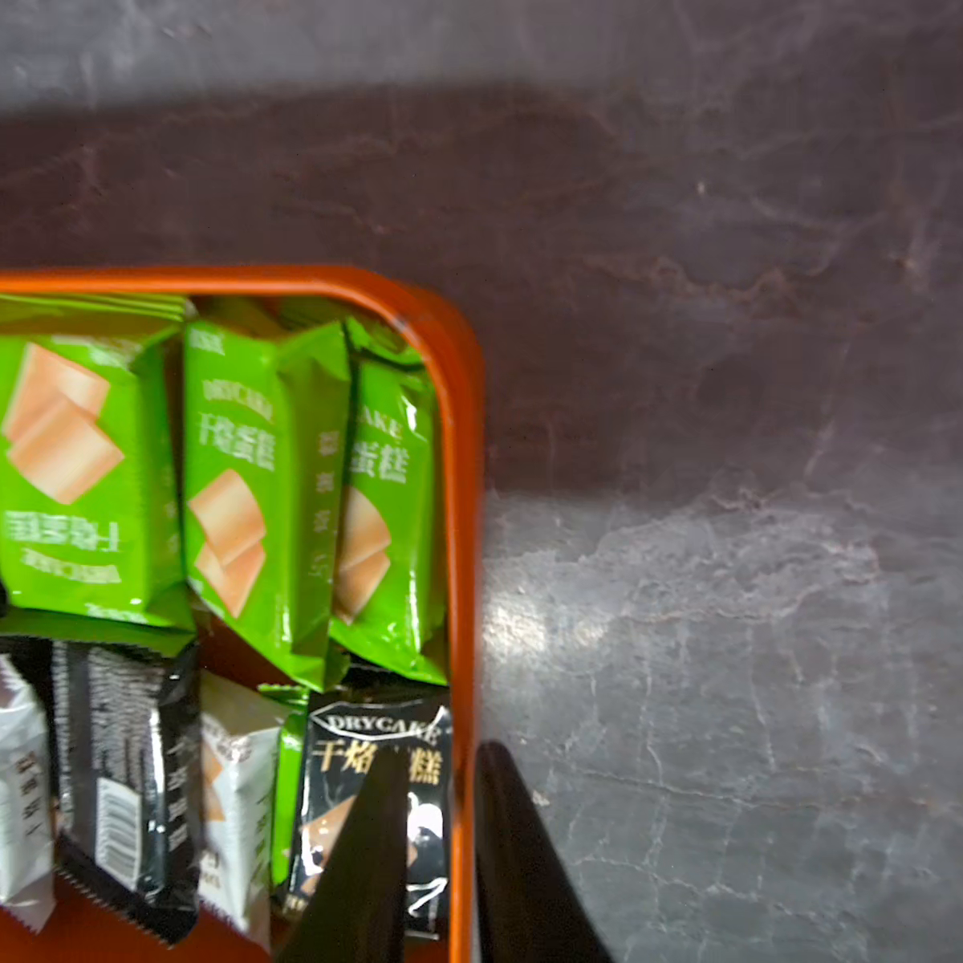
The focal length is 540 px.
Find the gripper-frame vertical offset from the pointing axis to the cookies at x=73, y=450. You'd move 0.037m up.
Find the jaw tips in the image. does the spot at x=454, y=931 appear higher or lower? In the image, the spot at x=454, y=931 appears lower than the jaw tips.
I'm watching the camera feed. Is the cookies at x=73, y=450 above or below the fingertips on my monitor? In the image, the cookies at x=73, y=450 is above the fingertips.
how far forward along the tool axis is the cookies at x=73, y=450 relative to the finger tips About 0.047m, forward only.
